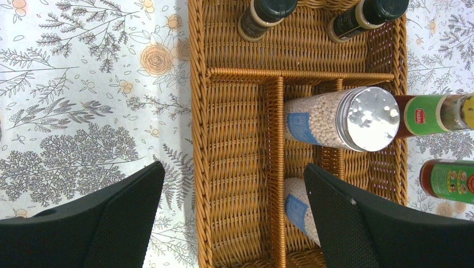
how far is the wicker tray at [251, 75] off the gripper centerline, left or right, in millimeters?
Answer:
I'd say 17 mm to the right.
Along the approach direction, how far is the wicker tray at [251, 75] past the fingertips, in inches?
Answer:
6.2 in ahead.
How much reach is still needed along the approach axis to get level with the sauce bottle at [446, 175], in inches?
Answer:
2.8 in in the pointing direction.
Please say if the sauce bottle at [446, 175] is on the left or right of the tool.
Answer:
Right, that's it.
